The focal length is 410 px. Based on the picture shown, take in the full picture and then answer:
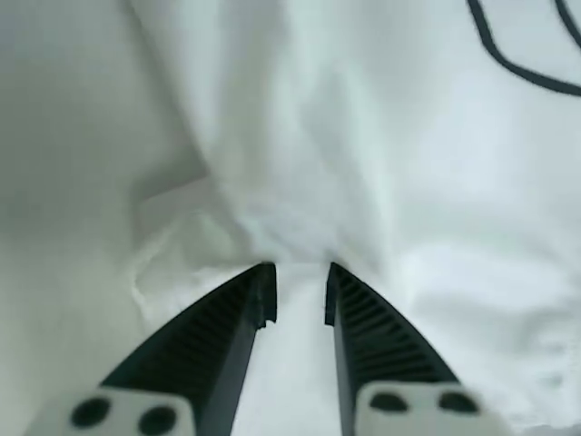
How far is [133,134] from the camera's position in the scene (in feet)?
0.420

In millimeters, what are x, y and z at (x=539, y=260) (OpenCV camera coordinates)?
(86, 15, 147)

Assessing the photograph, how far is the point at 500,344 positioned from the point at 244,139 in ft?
0.411

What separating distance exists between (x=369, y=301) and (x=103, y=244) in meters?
0.093

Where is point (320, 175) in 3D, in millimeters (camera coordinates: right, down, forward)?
(7, -14, 134)

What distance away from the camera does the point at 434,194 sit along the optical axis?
0.455 ft

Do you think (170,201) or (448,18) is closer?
(448,18)

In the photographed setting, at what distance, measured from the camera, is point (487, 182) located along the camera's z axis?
0.136m

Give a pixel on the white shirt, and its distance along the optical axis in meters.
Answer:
(363, 136), 0.131 meters

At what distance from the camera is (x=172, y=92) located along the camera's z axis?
0.124 m

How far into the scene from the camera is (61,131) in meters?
0.127

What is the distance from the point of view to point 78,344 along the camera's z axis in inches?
6.14

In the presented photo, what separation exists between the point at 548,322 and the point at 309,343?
0.092m

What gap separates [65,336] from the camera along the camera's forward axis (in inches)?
6.08

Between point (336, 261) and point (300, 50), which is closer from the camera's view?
point (300, 50)

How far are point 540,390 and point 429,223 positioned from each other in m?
0.091

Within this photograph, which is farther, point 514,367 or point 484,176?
point 514,367

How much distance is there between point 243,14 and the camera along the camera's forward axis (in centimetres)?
11.6
